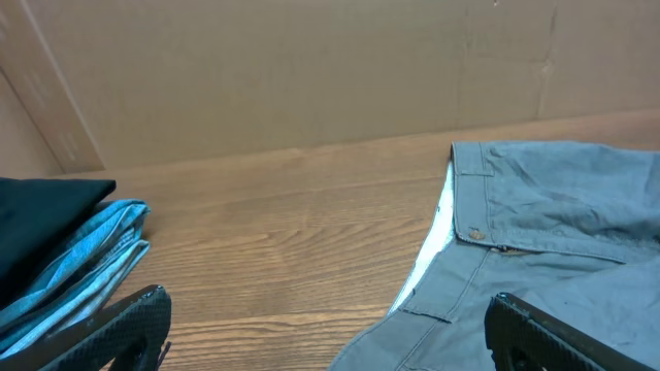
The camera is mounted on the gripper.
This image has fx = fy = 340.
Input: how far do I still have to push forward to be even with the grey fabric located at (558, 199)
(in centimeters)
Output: About 27.6 cm.
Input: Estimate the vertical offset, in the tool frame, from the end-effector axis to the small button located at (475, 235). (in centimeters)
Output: Down 13.2 cm.
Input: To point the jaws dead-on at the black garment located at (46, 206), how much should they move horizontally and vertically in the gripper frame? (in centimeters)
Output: Left 27.8 cm, down 8.8 cm.
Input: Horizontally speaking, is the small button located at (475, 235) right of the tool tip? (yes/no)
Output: Yes.
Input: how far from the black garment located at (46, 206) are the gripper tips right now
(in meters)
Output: About 0.360 m.
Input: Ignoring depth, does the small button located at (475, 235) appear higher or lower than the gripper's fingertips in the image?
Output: Higher.
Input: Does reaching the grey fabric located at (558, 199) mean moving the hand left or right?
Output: Right.
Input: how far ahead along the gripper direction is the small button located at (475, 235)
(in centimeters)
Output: About 22.8 cm.
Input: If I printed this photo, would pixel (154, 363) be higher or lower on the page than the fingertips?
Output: Lower.
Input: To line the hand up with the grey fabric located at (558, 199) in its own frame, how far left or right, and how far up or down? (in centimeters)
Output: Right 26.9 cm, down 11.4 cm.
